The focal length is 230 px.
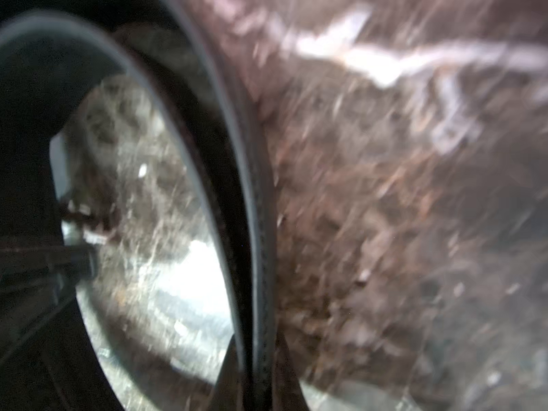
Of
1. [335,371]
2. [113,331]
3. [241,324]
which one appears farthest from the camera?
[113,331]

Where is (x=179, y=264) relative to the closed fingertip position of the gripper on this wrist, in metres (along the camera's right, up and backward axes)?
(-0.033, 0.029, -0.002)

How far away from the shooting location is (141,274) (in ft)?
0.330

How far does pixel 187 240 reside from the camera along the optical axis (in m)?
0.093

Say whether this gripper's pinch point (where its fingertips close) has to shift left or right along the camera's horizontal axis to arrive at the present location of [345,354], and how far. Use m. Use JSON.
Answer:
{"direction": "right", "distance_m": 0.034}

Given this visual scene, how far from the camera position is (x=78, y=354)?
106 mm

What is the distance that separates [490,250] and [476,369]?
0.124 ft

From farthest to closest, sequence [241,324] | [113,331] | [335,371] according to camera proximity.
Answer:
[113,331] → [335,371] → [241,324]

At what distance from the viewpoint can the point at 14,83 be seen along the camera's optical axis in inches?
3.05

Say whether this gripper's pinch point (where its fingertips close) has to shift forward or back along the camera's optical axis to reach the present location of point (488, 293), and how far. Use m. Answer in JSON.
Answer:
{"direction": "back", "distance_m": 0.018}

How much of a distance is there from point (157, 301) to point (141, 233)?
0.031 metres

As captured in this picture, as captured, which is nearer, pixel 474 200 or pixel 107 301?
pixel 474 200

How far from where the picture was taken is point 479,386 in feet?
0.264

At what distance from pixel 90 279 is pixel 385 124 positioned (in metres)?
0.141

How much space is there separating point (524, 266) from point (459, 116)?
0.044m

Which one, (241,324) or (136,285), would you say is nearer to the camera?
(241,324)

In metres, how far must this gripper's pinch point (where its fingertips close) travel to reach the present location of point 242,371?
0.029

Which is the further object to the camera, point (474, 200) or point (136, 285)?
point (136, 285)

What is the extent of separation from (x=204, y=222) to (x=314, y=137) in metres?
0.051

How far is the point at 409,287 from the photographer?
79mm

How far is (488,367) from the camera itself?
79mm

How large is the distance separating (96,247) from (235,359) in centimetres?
8.4

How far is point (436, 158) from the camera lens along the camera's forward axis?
72mm

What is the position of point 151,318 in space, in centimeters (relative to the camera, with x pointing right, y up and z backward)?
(-5.8, -5.0, -10.4)

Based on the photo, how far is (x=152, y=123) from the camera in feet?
0.285

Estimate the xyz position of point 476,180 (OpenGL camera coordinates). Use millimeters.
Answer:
(57, 6, -71)

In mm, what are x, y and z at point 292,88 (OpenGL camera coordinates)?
(5, 35, -76)
